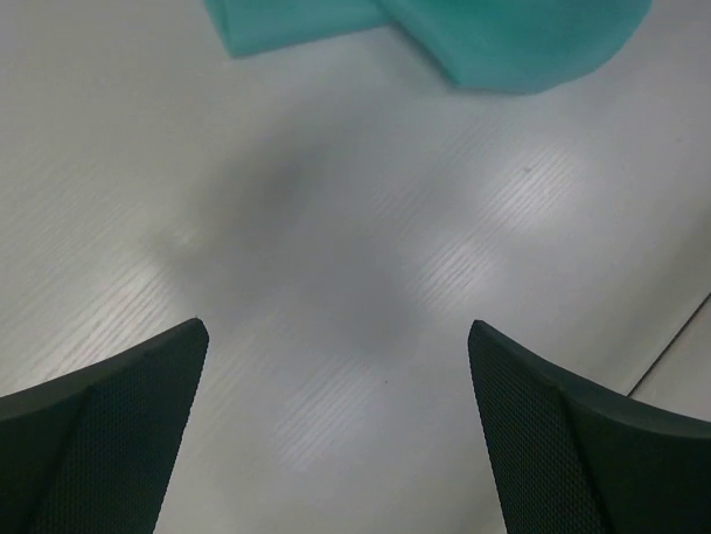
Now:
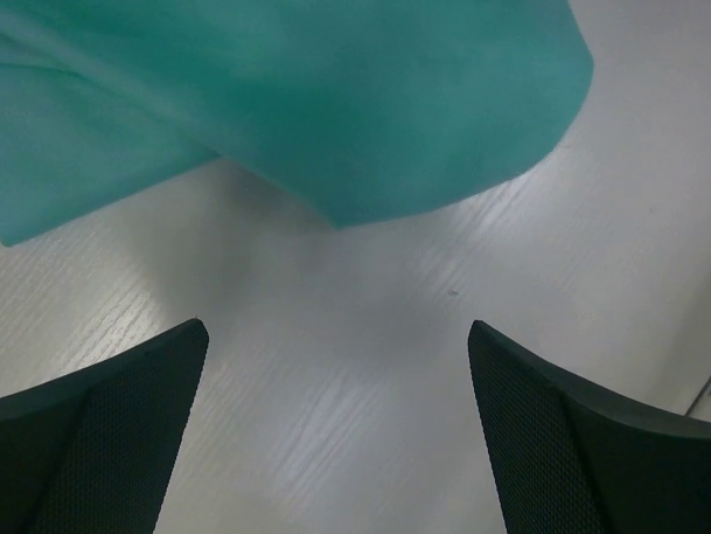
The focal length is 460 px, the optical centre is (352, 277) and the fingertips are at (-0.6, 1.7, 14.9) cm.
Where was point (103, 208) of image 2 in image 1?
[303, 45]
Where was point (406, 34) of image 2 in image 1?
out of view
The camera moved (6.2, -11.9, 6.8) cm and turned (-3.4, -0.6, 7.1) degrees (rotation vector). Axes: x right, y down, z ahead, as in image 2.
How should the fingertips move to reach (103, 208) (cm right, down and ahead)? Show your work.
Same point in image 1: (303, 45)
Lens distortion: small
Without the rotation = (303, 45) rotated by (3.4, 0.6, -7.1) degrees = (275, 18)
Disparity in y = 18 - 208 = -190 px
Pixels from centre = 18 - 277 = -259 px
Depth = (focal length · move down - pixels from centre · move ahead) / disparity = (460 · (-11.9) - (-259) · 6.8) / (-190) = (-5474 - (-1761.2)) / (-190) = -3712.8 / (-190) = 19.5 cm
Right of the camera ≈ -10.7 cm
Down from the camera ≈ -3.0 cm
Offset = (right, down, depth) - fingertips = (-10.7, -3.0, 19.5) - (-0.6, 1.7, 14.9) = (-10.1, -4.7, 4.6) cm
Is that point where the fingertips would close? no
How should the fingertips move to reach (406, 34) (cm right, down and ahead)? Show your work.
Same point in image 1: out of view, so can't triangulate
Depth ≈ 22.1 cm
Right of the camera = (x - centre x) · depth / focal length = (406 - 352) · 22.1 / 460 = 2.6 cm
Down from the camera = (y - centre y) · depth / focal length = (34 - 277) · 22.1 / 460 = -11.7 cm
Offset = (right, down, depth) - fingertips = (2.6, -11.7, 22.1) - (-0.6, 1.7, 14.9) = (3.2, -13.4, 7.2) cm
Is that point where the fingertips would close? no
